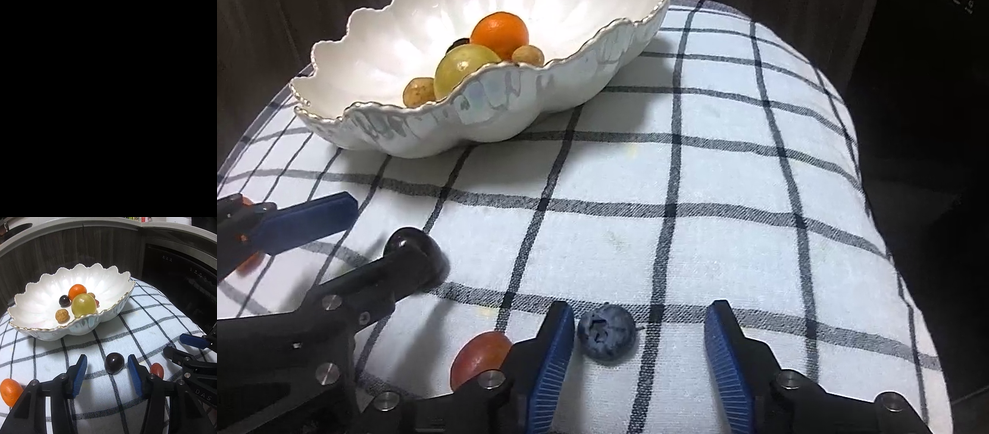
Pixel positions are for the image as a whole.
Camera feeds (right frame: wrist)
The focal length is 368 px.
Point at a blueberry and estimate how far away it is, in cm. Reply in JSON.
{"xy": [606, 333], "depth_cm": 11.9}
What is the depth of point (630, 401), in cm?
11.4
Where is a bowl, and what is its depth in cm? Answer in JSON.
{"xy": [492, 111], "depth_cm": 14.8}
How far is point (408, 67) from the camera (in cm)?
25.9
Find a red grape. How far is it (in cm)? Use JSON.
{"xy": [480, 357], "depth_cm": 11.2}
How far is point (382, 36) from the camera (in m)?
0.246
